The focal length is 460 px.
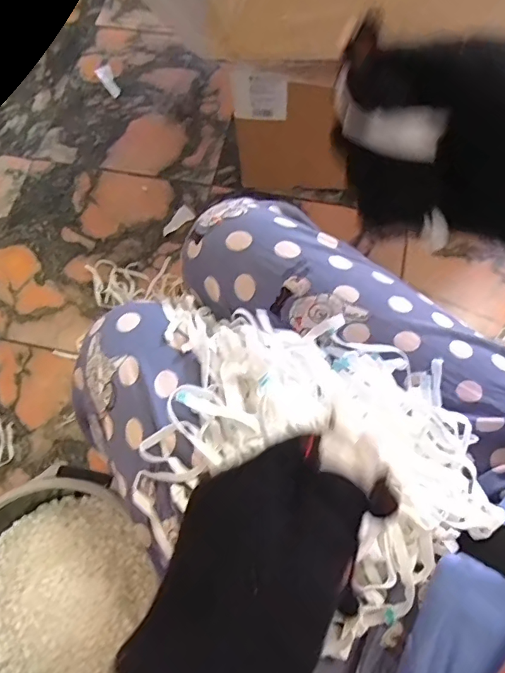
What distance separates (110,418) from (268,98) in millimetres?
588

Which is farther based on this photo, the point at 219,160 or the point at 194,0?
the point at 219,160

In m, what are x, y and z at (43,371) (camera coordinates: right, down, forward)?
(-0.380, 0.064, 0.835)

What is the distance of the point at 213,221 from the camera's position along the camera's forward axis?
0.38 metres

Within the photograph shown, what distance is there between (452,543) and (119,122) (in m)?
1.02

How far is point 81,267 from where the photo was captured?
0.90 meters

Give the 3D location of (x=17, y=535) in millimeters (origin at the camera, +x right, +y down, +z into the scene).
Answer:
(-273, 232, 535)

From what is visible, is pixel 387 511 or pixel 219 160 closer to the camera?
pixel 387 511

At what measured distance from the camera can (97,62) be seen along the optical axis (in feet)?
3.53

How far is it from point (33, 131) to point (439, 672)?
3.768ft

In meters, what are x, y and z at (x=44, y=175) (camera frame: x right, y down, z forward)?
(-0.438, -0.338, 0.970)

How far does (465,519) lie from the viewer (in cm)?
28.1

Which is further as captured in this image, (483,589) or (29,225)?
(29,225)

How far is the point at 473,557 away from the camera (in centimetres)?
28.7

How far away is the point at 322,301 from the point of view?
1.161ft

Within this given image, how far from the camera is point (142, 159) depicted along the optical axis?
97.2 cm

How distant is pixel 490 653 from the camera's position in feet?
0.83

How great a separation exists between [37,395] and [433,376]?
27.92 inches

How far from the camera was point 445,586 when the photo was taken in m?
0.28

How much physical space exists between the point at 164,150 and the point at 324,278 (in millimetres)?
747

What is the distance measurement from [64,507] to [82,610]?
0.12m

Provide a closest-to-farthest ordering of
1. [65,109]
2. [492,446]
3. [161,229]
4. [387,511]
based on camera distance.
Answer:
[387,511], [492,446], [161,229], [65,109]

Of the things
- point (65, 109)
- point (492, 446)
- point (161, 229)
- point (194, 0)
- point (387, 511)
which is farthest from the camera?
point (65, 109)
